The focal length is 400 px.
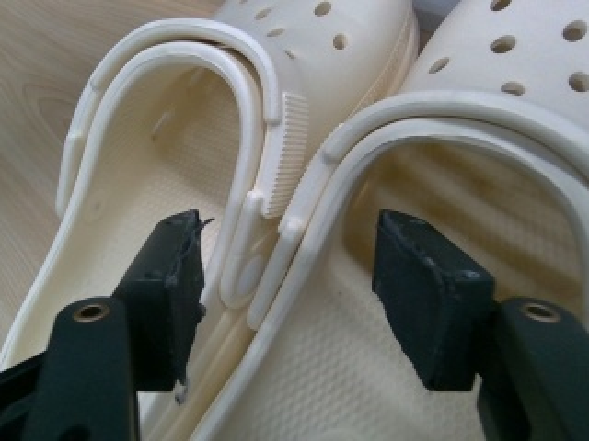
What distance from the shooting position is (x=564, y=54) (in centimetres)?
13.1

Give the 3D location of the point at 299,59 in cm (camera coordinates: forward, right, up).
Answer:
(14.8, 0.1, 5.9)

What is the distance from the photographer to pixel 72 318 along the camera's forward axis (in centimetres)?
6.5

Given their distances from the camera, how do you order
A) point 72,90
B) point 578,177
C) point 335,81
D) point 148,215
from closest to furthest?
point 578,177, point 335,81, point 148,215, point 72,90

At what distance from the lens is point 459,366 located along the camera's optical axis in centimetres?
7.6

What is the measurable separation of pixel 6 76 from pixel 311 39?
11.20 inches

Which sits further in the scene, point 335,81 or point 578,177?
point 335,81

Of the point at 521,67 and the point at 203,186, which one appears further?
the point at 203,186

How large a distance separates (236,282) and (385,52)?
0.375ft

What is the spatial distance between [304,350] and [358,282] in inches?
1.39

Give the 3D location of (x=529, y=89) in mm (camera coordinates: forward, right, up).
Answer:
(125, 69, 39)

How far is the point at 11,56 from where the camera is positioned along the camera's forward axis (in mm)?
311

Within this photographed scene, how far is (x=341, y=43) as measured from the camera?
0.525 feet

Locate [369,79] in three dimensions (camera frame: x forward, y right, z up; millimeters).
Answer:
(165, 30, 57)

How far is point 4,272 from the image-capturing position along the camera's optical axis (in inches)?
8.60

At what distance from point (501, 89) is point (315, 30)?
0.229 feet

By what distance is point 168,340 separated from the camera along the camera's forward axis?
72 mm

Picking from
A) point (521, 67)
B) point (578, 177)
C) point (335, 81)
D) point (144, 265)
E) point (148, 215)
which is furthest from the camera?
point (148, 215)

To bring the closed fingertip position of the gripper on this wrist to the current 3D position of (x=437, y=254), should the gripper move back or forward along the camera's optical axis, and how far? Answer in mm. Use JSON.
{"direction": "back", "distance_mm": 30}

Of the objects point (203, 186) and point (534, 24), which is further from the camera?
point (203, 186)

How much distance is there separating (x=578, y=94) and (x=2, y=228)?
0.29 meters

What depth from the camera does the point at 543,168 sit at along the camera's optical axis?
0.10 meters

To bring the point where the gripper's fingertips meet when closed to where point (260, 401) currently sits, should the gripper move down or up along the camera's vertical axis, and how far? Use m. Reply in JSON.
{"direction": "down", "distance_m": 0.064}

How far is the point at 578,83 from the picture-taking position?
0.13m

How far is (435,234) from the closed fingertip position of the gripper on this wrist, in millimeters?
39

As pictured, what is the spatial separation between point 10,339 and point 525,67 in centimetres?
24.5

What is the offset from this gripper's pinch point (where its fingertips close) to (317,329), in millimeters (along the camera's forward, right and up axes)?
(48, 11, -37)
